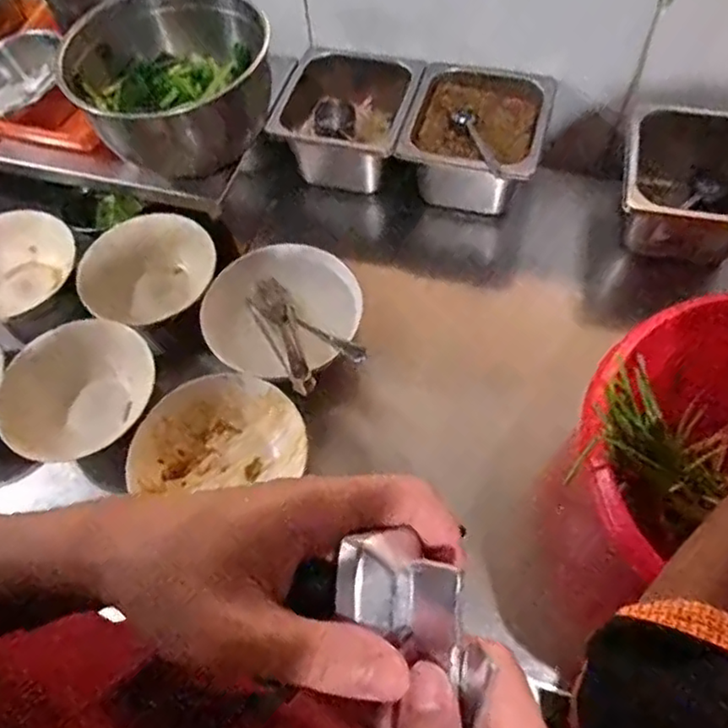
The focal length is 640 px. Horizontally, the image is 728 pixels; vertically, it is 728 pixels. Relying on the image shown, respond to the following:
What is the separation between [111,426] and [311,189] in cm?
40.5

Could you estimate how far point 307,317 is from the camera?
27.83 inches

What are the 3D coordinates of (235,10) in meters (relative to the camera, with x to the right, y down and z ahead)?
(-0.130, -0.358, 0.648)

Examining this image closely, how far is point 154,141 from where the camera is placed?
722 millimetres

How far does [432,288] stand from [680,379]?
301 mm

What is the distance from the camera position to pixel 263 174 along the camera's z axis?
83.1cm

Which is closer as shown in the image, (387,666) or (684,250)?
(387,666)

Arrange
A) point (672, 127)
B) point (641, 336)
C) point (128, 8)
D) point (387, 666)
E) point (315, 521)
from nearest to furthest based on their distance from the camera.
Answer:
1. point (387, 666)
2. point (315, 521)
3. point (641, 336)
4. point (128, 8)
5. point (672, 127)

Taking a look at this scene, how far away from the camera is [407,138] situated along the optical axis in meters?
0.757

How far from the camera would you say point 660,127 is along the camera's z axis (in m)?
0.763

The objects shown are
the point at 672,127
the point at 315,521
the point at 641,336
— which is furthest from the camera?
the point at 672,127

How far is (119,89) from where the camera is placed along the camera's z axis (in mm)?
730

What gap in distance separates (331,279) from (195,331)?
6.40 inches

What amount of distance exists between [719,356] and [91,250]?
26.20 inches

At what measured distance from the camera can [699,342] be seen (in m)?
0.572

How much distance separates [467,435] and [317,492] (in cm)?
43.6

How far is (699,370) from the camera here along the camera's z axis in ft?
1.894

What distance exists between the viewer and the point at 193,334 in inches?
28.00

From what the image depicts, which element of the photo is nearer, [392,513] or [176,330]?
[392,513]

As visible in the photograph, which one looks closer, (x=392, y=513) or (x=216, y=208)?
(x=392, y=513)

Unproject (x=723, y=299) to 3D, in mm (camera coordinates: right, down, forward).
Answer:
(318, -57, 566)

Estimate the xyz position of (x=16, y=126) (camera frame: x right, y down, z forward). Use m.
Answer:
(-0.409, -0.279, 0.752)

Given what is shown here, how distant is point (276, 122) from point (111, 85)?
0.624 feet
